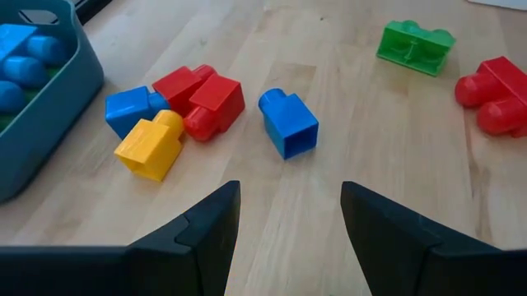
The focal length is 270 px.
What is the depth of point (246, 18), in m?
0.356
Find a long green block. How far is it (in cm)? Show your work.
Position in the image: (414, 46)
Edges: (383, 33), (446, 55)
Apparent span = sqrt((446 - 383)^2 + (55 - 33)^2) = 67 px
True span ≈ 6.2 cm
Distance = focal length * true span / apparent span = 270 * 6.2 / 67 = 25.0 cm
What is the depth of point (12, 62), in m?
0.235
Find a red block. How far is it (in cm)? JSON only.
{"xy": [492, 89], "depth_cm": 21.8}
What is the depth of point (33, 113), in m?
0.220
